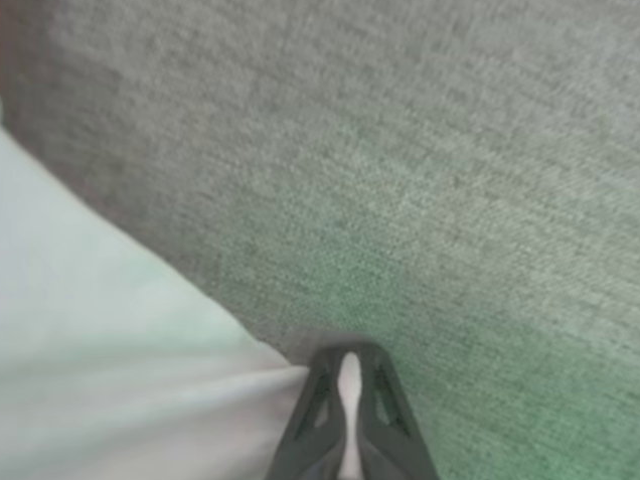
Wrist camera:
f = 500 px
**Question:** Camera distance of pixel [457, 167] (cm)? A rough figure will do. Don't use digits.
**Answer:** Nine centimetres

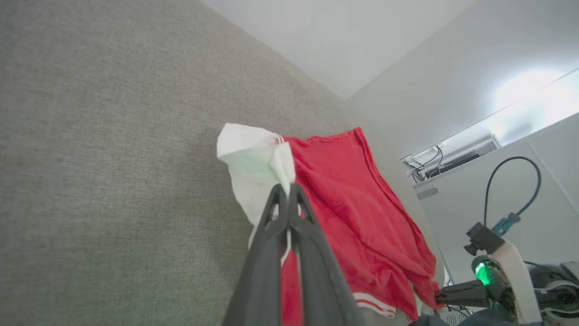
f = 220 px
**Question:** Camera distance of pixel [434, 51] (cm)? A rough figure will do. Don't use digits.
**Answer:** Seventy-five centimetres

